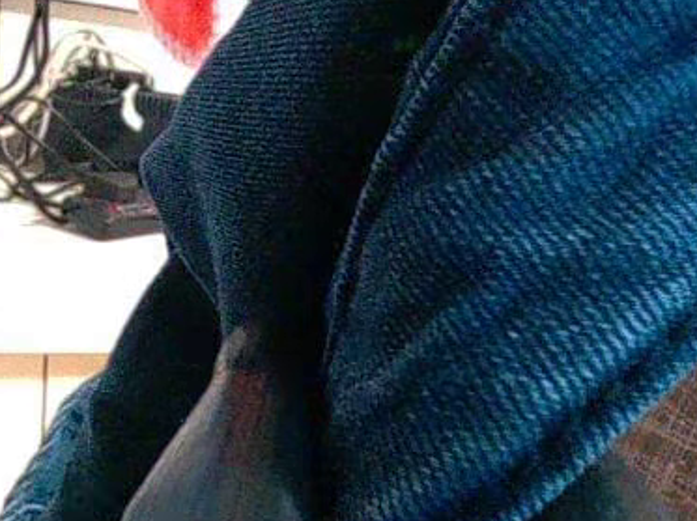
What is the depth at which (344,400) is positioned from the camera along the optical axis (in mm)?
64

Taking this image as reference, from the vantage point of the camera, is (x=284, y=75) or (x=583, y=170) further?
(x=284, y=75)

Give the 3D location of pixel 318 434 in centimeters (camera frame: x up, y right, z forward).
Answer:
(-1.5, -0.3, 6.5)

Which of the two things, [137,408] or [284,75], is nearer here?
[284,75]

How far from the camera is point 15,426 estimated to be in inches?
20.28

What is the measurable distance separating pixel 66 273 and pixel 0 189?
0.15 meters

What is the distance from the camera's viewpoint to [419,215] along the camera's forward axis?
0.06m

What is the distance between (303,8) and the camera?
0.08 metres

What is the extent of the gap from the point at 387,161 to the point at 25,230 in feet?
1.83

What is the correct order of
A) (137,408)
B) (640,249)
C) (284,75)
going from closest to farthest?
(640,249) → (284,75) → (137,408)

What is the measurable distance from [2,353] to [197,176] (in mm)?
456

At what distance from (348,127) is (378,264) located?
0.062ft

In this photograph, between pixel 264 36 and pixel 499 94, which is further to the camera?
pixel 264 36

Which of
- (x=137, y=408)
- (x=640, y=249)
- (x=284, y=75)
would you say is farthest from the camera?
(x=137, y=408)

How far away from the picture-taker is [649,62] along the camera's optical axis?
2.24 inches

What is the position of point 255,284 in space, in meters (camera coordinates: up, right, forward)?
(-0.003, -0.010, 0.084)

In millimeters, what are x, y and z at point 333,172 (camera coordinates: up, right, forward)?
(9, -2, 79)

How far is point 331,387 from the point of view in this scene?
0.222 ft

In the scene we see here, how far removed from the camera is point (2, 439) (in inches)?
20.26

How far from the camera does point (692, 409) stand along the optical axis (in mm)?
547

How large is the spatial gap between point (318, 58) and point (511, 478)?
0.04 meters

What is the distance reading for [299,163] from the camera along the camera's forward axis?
8.0 cm
